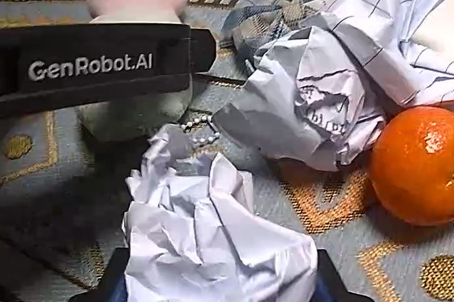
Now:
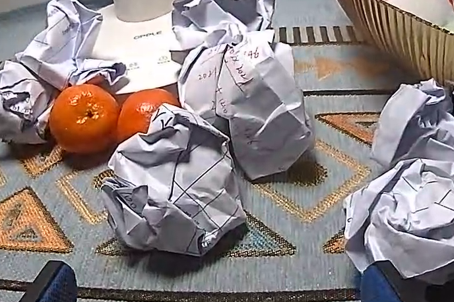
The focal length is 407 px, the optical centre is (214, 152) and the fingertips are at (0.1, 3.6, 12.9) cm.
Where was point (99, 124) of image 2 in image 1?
out of view
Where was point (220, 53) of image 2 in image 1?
out of view
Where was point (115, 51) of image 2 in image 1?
[435, 32]
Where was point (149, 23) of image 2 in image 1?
out of view
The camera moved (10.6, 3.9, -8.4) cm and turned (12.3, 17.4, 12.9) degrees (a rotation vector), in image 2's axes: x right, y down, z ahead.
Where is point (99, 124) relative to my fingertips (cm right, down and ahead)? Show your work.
Same point in image 1: out of view, so can't triangulate
Depth by eye ≈ 20.6 cm
Right of the camera ≈ -6.0 cm
Down from the camera ≈ -1.4 cm
Offset = (right, down, depth) − fingertips = (-6.0, -1.4, 20.6) − (0.1, 3.6, 12.9) = (-6.1, -5.0, 7.7) cm
Would closing now pinch that exact spot? no
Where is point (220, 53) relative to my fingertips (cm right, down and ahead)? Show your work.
Same point in image 1: out of view, so can't triangulate
Depth by eye ≈ 18.0 cm
Right of the camera = (x − centre x) × depth ÷ focal length = (220 − 214) × 18.0 ÷ 407 = 0.3 cm
Down from the camera = (y − centre y) × depth ÷ focal length = (53 − 152) × 18.0 ÷ 407 = -4.4 cm
Offset = (right, down, depth) − fingertips = (0.3, -4.4, 18.0) − (0.1, 3.6, 12.9) = (0.2, -8.0, 5.1) cm
Would closing now pinch that exact spot? no
